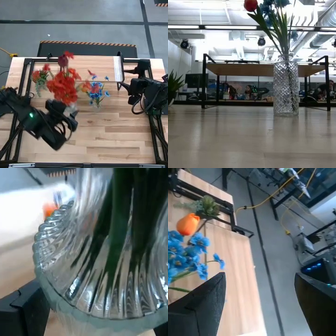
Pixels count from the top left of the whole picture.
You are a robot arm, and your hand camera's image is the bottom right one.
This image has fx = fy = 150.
[request] Say the depth of the tulip at (187, 223). Roughly is fine. Tell me briefly.
[reply] Somewhere near 0.3m.
[request] Give the depth of the spot at (318, 174) relative to the camera. Roughly is fine. Tell me briefly.
[reply] Close to 4.5m.
[request] Camera-to-spot at (169, 249) range? Roughly is fine. Tell me briefly.
[reply] Approximately 0.2m.
[request] When you look at this picture and think about how far things are from the camera, which would you say is nearer, the spot at (213, 293) or the spot at (290, 230)? Answer in a sentence.
[reply] That would be the spot at (213, 293).
[request] The spot at (268, 201) — depth? Roughly is fine. Tell me briefly.
[reply] Close to 3.6m.
[request] Does the gap between the lens and the spot at (203, 326) exceed 0.041m? Return a boolean.
[reply] true
[request] What's the straight distance from the tulip at (187, 223) over to the spot at (268, 201)? Roughly is fine. Answer in a sentence.
[reply] They're about 3.6m apart.
[request] How far does the spot at (268, 181) lie from the point of view of this shot? Roughly is fine. Tell me briefly.
[reply] Approximately 3.9m.
